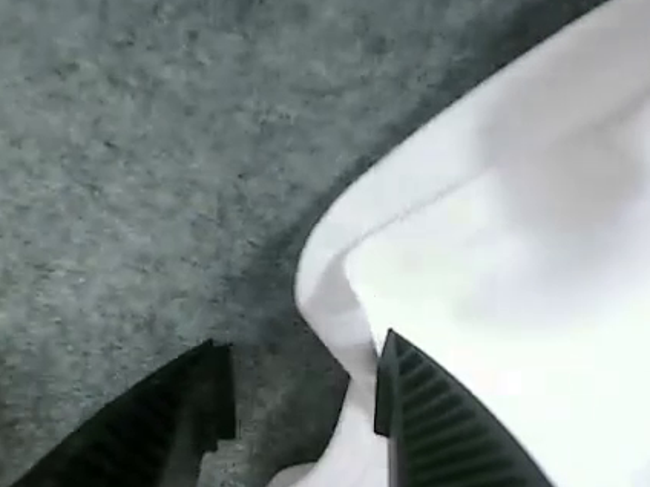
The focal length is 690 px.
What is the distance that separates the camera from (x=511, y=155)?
0.125 metres

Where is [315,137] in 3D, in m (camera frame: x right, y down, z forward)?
(-0.002, -0.018, 0.120)

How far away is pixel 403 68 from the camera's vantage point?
11.7 centimetres

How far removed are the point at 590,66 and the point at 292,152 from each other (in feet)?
0.166

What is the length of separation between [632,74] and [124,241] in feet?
0.295

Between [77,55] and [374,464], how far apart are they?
0.099 metres

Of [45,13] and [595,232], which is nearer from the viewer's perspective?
[45,13]

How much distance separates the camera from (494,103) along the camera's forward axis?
0.394 feet

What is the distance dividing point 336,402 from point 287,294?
2.9cm

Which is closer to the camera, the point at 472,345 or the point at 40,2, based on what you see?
the point at 40,2

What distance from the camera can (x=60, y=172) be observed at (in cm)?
11.4

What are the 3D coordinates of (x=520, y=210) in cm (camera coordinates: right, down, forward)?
(3.5, -0.6, 12.9)

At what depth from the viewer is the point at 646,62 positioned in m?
0.119

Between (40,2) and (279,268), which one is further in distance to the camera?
(279,268)

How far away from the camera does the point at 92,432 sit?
102mm

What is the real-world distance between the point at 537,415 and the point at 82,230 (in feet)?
0.316

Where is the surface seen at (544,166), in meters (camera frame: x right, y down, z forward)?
(0.038, -0.013, 0.126)

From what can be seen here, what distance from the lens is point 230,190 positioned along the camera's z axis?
121mm

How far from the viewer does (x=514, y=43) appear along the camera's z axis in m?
0.119

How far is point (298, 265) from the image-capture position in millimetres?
130

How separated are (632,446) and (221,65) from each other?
114mm
